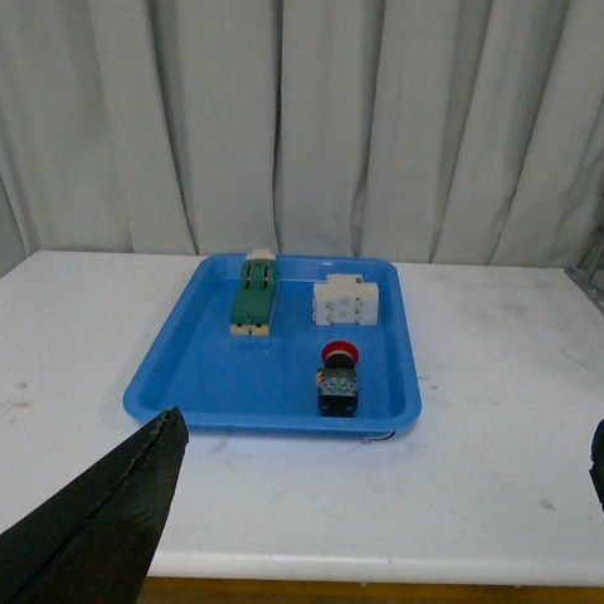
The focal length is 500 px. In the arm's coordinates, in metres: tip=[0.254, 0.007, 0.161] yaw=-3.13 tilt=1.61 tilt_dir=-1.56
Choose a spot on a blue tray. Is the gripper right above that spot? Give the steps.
Blue tray: pixel (230, 383)
Spot straight below the gripper: below the image
Error right in the image ≈ -0.103 m
Error up in the image ≈ 0.334 m
Image right, in the arm's axes = (cos(yaw), sin(yaw)) = (cos(-3.13), sin(-3.13)) = (-1.000, -0.012)
Image up, in the arm's axes = (-sin(yaw), cos(yaw)) = (0.012, -1.000)
Move = error right × image right + error up × image up = -0.103 × (-1.000, -0.012) + 0.334 × (0.012, -1.000) = (0.107, -0.333) m
Goal = tip + move = (0.254, 0.007) + (0.107, -0.333) = (0.361, -0.326) m
Distance to move = √(0.107² + (-0.333)²) = 0.350 m
Lined up (within 0.02 m)? 0.350 ≥ 0.02, so no
